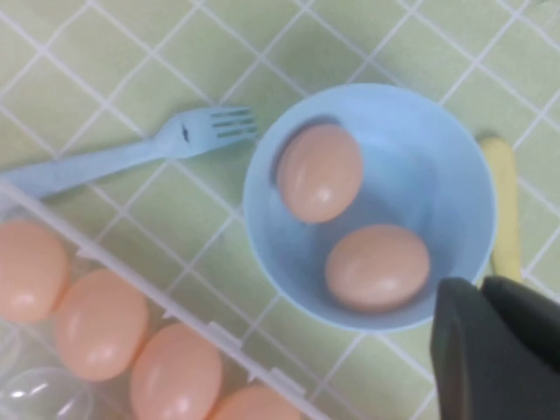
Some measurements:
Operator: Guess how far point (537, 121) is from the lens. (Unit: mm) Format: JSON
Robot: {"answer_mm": 319}
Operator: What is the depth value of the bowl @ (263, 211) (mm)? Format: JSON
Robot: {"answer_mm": 277}
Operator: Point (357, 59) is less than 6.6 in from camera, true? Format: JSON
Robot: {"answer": false}
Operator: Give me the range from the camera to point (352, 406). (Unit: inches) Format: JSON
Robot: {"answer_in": 11.5}
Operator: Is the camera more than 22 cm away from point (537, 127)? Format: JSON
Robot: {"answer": true}
